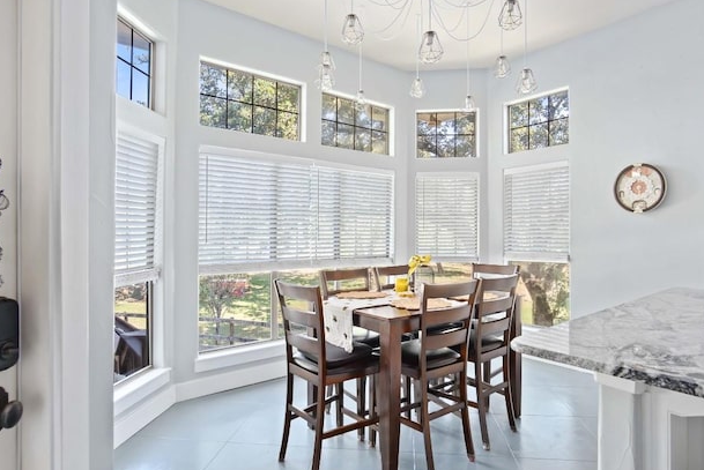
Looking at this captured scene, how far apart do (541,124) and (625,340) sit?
3485 millimetres

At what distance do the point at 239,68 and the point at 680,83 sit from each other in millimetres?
3666

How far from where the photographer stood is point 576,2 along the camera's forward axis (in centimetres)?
335

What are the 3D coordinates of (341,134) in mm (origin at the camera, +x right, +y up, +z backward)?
(-107, 1049, -4338)

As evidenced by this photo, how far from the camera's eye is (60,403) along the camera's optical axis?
33.8 inches

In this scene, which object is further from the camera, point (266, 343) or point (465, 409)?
point (266, 343)

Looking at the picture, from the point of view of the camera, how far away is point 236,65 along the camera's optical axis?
3.60 metres

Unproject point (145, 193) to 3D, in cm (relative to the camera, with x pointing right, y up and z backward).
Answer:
(-146, 29, -295)

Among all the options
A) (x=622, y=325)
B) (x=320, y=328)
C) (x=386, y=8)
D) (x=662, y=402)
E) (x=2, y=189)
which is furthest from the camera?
(x=386, y=8)

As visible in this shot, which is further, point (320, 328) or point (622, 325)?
point (320, 328)

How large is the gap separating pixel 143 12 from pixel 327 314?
2428 millimetres

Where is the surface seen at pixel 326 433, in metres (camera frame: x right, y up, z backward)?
(-0.14, -1.07, -2.24)

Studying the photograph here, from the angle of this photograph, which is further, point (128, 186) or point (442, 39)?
point (442, 39)

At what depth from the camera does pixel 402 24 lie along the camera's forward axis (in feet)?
12.1

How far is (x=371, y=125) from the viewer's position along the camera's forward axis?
4.58m

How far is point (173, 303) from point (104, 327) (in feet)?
7.82

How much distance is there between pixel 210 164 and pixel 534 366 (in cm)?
359

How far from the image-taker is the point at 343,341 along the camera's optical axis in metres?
2.42

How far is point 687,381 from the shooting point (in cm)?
101

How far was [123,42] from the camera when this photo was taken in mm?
2860

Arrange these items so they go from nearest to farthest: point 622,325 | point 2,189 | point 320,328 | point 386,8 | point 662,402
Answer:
point 2,189, point 662,402, point 622,325, point 320,328, point 386,8

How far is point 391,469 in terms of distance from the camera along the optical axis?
2187mm

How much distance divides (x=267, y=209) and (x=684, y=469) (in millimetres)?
3198
